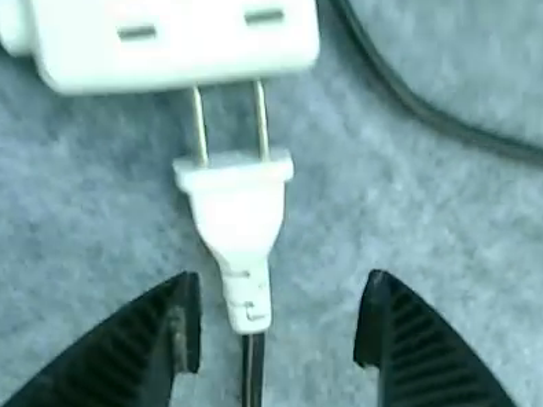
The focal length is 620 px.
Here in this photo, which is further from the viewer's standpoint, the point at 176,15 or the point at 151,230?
the point at 151,230

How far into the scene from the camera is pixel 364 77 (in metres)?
0.13

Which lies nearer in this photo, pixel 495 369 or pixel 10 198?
pixel 10 198

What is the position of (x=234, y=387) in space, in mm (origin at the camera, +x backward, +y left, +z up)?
(-152, 9, -44)

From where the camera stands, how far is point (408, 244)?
5.72 inches

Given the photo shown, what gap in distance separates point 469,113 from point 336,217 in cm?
3.7

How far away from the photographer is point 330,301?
0.15 metres

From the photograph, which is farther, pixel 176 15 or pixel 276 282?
pixel 276 282

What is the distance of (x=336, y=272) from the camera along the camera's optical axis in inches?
5.72

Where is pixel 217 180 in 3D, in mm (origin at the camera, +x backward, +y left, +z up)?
(-125, 11, 5)

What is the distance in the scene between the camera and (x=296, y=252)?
143 mm

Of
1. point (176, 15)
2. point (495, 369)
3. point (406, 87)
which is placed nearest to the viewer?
point (176, 15)

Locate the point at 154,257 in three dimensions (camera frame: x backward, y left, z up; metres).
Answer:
(-0.140, 0.026, -0.012)

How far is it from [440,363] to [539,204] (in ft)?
0.20

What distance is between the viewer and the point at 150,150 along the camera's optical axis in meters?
0.13

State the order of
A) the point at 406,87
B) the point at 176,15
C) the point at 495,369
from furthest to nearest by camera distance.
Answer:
1. the point at 495,369
2. the point at 406,87
3. the point at 176,15

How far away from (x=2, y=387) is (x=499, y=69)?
0.14 m

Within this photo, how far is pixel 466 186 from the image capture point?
0.14m

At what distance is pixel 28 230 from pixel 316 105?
0.07 m

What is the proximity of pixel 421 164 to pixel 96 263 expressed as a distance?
0.08 meters

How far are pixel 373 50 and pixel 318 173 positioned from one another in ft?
0.10

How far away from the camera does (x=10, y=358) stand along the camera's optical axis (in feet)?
0.47

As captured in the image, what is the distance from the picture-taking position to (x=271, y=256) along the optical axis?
14.3 cm
